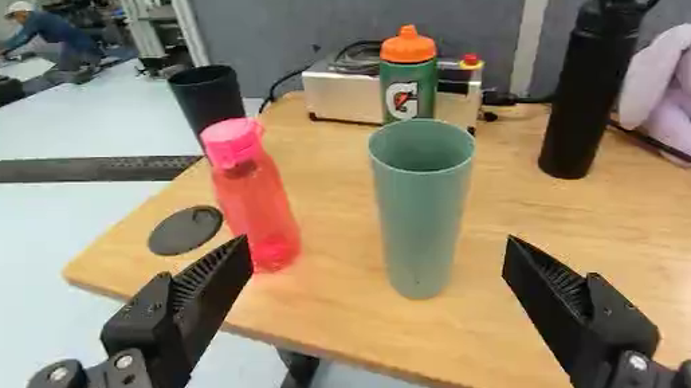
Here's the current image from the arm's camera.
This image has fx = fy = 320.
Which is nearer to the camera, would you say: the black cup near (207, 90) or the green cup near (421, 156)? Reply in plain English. In the comparison between the black cup near (207, 90) and the green cup near (421, 156), the closer to the camera is the green cup.
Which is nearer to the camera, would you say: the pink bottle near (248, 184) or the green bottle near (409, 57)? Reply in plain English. In the comparison between the pink bottle near (248, 184) and the green bottle near (409, 57), the closer to the camera is the pink bottle.
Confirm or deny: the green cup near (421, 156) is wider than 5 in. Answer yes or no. No
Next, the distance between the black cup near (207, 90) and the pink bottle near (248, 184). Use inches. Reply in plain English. The distance separating the black cup near (207, 90) and the pink bottle near (248, 184) is roughly 7.8 in.
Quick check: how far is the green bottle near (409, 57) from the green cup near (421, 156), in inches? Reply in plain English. Taking depth into account, the green bottle near (409, 57) and the green cup near (421, 156) are 5.5 in apart.
